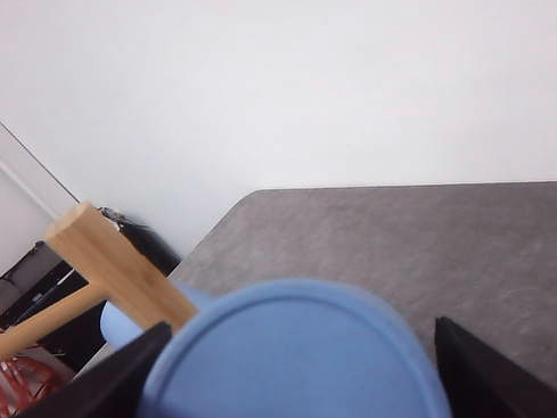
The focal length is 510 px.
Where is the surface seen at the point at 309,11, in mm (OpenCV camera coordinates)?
(38, -243, 639)

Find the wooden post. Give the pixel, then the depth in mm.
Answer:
(115, 268), 226 mm

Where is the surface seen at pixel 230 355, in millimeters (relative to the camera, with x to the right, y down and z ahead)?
(-8, 26, 91)

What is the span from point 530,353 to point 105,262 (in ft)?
1.204

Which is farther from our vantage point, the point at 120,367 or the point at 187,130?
the point at 187,130

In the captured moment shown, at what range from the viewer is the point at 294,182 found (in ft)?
3.060

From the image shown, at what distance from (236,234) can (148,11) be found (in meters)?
0.402

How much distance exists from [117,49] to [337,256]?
0.611 meters

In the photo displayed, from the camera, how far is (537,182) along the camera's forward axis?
58.5 centimetres

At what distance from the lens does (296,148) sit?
855mm

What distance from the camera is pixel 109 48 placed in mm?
1019

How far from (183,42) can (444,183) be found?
0.473 metres

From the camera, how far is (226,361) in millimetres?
91

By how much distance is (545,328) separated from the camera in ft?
1.440

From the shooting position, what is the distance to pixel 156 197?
1.397m

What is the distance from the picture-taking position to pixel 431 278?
567 mm

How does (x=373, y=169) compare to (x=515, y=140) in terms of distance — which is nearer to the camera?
(x=515, y=140)

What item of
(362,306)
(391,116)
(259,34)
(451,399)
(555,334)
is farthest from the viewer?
(259,34)
